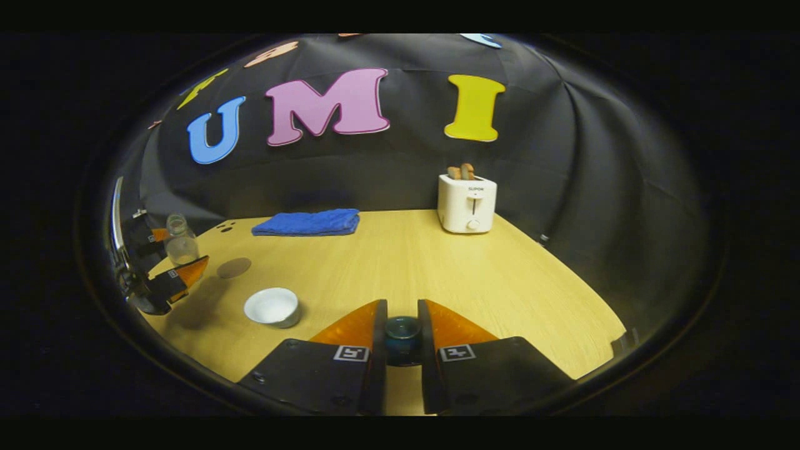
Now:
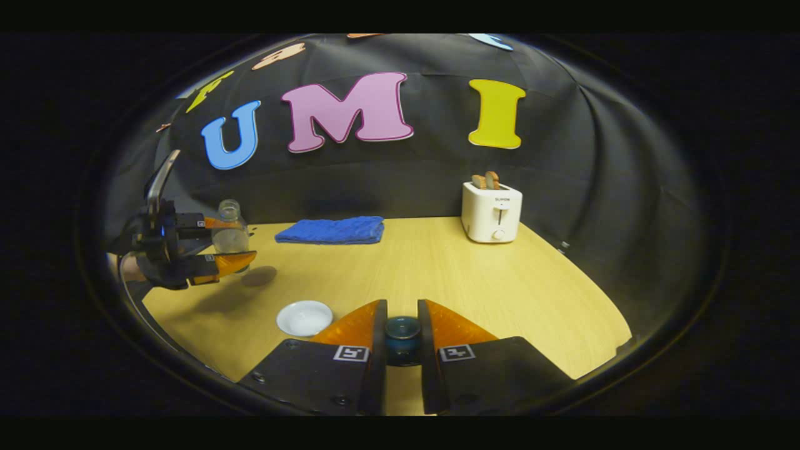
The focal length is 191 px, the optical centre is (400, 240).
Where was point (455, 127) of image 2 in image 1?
[432, 121]
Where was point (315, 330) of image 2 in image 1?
[281, 318]
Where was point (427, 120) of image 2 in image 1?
[404, 114]
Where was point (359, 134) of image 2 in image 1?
[336, 127]
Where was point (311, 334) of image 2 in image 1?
[278, 321]
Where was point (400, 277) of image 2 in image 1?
[371, 266]
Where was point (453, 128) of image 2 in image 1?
[429, 121]
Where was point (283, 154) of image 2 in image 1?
[262, 148]
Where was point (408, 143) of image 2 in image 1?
[384, 136]
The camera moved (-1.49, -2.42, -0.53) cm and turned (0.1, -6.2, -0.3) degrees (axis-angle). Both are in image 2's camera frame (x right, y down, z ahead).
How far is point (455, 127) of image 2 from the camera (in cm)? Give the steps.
Same point in image 1: (432, 121)
Lens distortion: too large to triangulate
Depth ~ 38.2 cm
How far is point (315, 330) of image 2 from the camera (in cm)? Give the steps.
Same point in image 1: (281, 318)
Lens distortion: too large to triangulate
Depth ~ 21.0 cm
